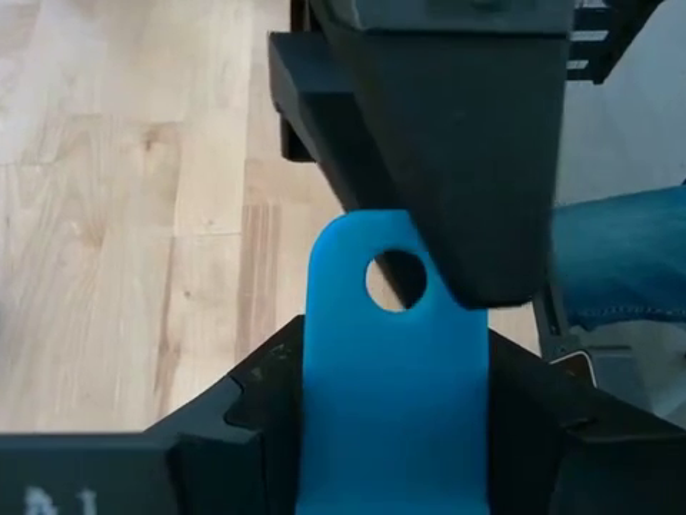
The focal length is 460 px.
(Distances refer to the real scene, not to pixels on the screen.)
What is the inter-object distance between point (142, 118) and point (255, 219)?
0.128m

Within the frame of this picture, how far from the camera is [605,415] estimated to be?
2.41 inches

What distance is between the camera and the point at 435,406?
0.080 meters

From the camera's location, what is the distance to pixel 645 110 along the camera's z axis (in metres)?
1.234

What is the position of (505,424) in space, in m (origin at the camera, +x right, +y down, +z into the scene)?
(0.027, 0.028, 0.076)

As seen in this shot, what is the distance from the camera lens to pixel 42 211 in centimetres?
31.9

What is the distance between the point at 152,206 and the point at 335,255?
0.274 metres

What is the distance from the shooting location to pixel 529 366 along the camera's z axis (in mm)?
77

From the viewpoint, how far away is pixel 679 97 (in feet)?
4.114

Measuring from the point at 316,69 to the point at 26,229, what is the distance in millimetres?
302

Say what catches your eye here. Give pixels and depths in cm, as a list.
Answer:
- tabletop (67, 188): 32.7 cm
- light blue cup handle (393, 374): 8.0 cm

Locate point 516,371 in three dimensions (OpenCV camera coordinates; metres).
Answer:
(0.028, 0.019, 0.075)

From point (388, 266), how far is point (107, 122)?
0.341m

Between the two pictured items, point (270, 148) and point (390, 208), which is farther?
point (270, 148)

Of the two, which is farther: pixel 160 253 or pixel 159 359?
pixel 160 253

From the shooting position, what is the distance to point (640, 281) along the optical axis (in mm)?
464

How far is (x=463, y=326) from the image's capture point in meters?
0.080

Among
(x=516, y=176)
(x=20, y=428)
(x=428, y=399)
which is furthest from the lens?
(x=20, y=428)
